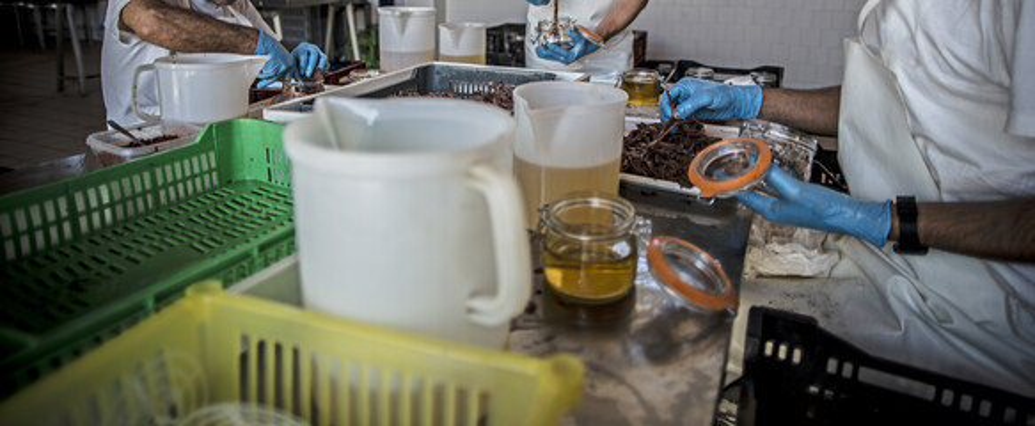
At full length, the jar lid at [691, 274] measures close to 0.102 m.
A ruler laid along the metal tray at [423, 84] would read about 0.524 m.
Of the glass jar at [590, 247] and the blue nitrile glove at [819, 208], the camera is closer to the glass jar.
